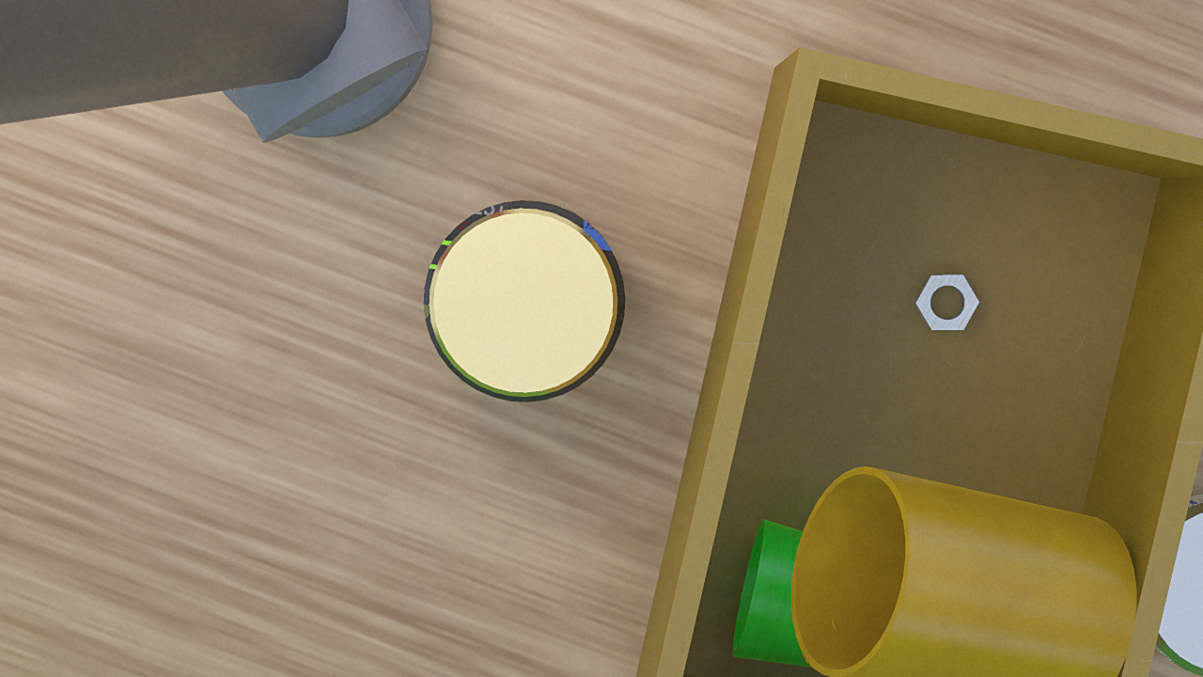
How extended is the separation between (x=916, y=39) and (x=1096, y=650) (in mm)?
321

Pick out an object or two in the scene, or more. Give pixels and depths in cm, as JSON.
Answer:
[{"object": "jar", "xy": [524, 301], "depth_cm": 123.8}]

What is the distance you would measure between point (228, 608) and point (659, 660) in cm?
26.1

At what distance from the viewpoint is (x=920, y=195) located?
1357 millimetres

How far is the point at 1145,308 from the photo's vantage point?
1.32 metres

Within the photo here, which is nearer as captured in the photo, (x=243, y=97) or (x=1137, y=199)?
(x=243, y=97)

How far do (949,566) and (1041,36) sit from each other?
31.5 cm

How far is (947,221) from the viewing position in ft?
4.45

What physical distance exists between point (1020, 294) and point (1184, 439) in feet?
0.59

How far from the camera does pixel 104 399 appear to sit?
4.474ft

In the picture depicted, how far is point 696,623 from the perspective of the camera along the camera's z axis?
136.6 centimetres

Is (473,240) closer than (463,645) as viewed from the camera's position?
Yes

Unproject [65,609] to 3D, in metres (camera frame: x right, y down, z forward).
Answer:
(-0.255, 0.129, 1.368)

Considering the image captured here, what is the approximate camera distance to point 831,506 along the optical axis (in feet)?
4.00

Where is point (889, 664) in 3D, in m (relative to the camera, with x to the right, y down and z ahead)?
(0.116, 0.132, 1.164)

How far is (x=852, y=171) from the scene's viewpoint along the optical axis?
1.36 meters

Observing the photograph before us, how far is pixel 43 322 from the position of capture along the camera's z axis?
136.2 cm
